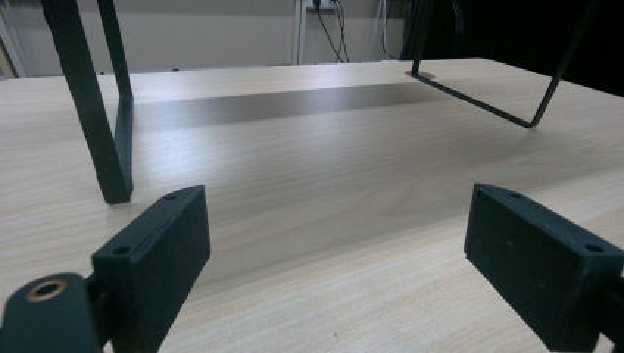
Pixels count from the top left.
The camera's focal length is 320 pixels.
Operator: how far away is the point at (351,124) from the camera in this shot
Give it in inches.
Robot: About 10.1 inches
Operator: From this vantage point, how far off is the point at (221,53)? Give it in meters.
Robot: About 1.355 meters
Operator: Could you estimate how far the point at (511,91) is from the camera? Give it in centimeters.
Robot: About 38.5 centimeters
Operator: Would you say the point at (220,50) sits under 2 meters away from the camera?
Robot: Yes
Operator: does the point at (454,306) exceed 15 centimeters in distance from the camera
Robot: No
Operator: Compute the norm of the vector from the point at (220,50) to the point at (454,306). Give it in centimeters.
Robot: About 142.7 centimeters
